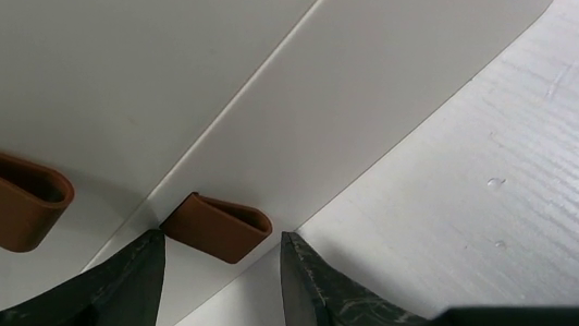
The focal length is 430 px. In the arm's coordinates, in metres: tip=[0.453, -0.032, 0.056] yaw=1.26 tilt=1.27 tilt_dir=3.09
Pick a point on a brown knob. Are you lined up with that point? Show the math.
Brown knob: at (8, 200)
Where the gripper would land if lowered straight down: (220, 238)
Offset right in the image ~ 0.003 m
Offset up in the image ~ -0.002 m
Image right, in the arm's axes = (cos(yaw), sin(yaw)) = (cos(1.26), sin(1.26)) = (0.306, 0.952)
Image up, in the arm's axes = (-sin(yaw), cos(yaw)) = (-0.952, 0.306)
Move = offset right * image right + offset up * image up = 0.003 * (0.306, 0.952) + (-0.002) * (-0.952, 0.306) = (0.003, 0.002) m
New position = tip + move = (0.453, -0.032) + (0.003, 0.002) = (0.456, -0.030) m
Distance to move = sqrt(0.003**2 + 0.002**2) = 0.004 m
Lined up (within 0.02 m)? 0.004 < 0.02, so yes
